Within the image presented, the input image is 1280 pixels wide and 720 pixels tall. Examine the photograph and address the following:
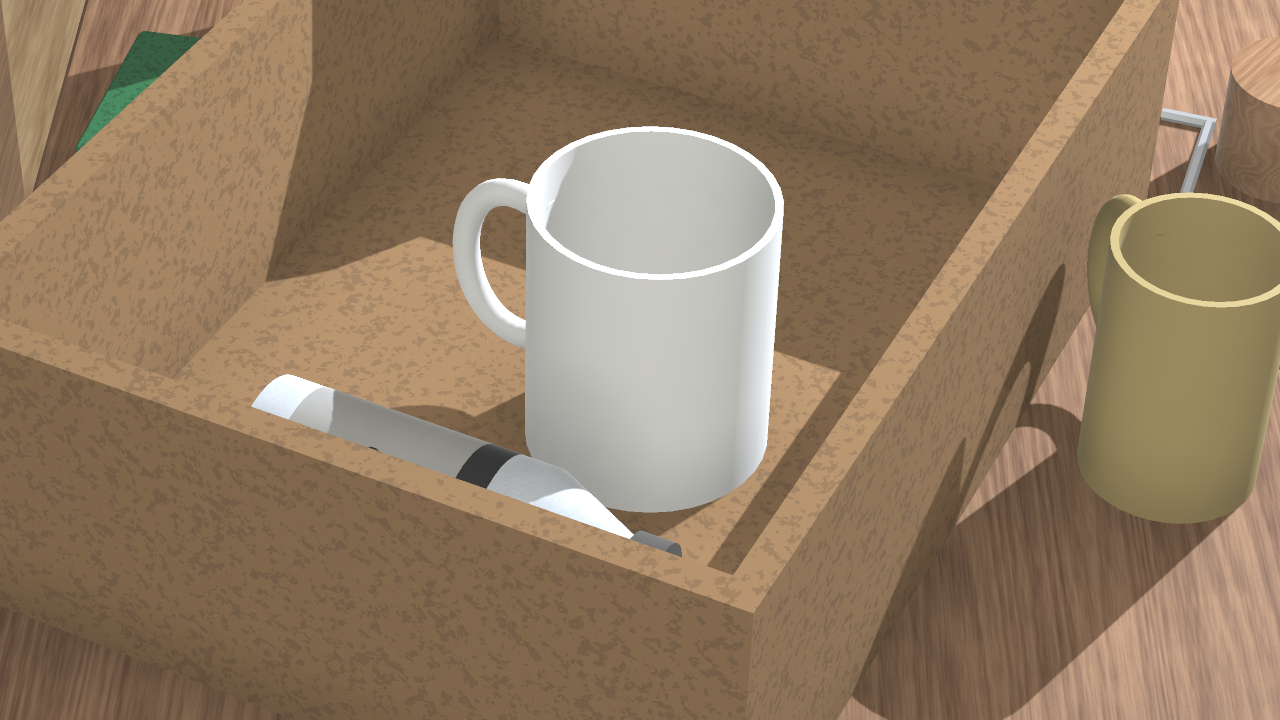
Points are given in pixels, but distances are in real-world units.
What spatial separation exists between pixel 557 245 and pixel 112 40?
35.8 cm

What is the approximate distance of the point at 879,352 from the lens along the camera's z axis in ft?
3.903

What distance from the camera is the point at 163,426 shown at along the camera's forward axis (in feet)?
3.215

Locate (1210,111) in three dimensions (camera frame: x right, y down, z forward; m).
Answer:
(0.241, -0.105, 1.326)

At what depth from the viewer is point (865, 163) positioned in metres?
1.285

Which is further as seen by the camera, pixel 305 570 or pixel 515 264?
pixel 515 264

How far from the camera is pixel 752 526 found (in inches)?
43.77

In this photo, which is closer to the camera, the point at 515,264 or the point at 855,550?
the point at 855,550

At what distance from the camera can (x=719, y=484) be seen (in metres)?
1.119

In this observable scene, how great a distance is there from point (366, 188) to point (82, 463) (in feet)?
0.923

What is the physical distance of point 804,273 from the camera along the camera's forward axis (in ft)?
4.023

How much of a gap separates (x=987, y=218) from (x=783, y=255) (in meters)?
0.184

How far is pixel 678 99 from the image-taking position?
4.319 ft

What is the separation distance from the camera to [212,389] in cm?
116.2

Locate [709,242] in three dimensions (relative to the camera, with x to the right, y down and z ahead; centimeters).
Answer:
(2.5, -4.3, 114.0)

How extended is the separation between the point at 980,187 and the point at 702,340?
24.3 cm

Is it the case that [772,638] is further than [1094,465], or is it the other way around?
[1094,465]
